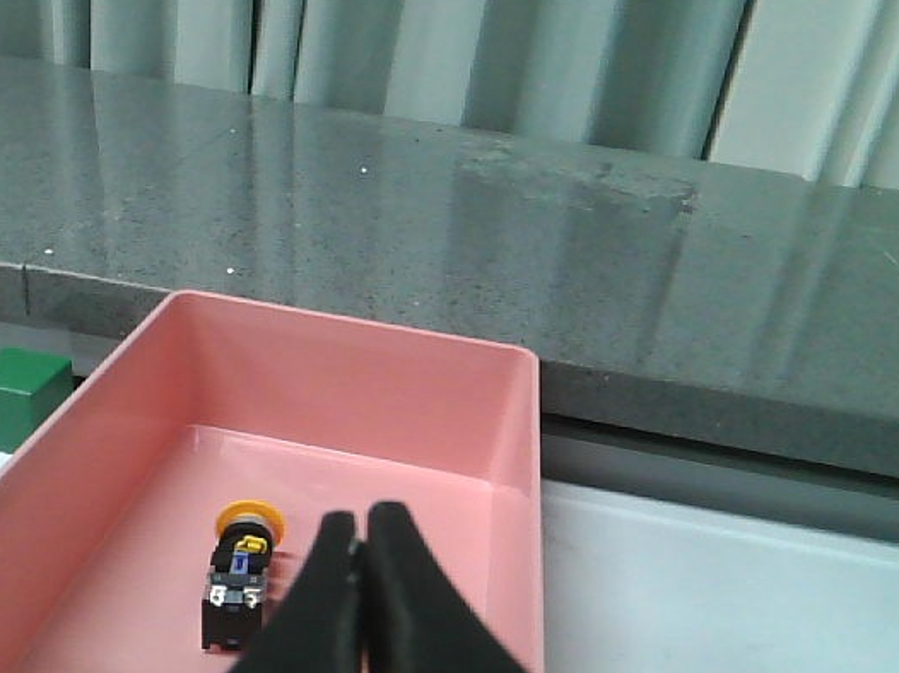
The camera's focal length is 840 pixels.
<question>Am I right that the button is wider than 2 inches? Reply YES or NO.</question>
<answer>NO.</answer>
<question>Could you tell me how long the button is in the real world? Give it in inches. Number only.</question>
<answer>3.2</answer>
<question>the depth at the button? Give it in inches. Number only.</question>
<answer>16.6</answer>
